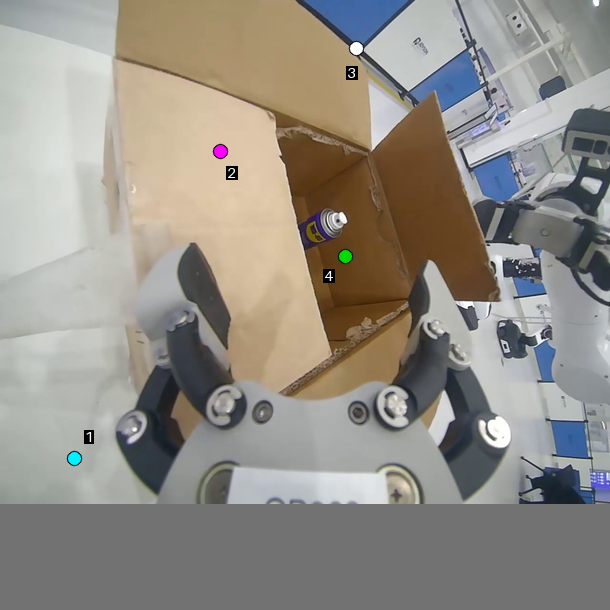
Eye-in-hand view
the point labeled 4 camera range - 38.9 centimetres
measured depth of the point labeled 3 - 233.4 centimetres
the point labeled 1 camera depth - 17.3 centimetres
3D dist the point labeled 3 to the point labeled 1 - 327.4 centimetres
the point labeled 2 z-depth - 16.3 centimetres
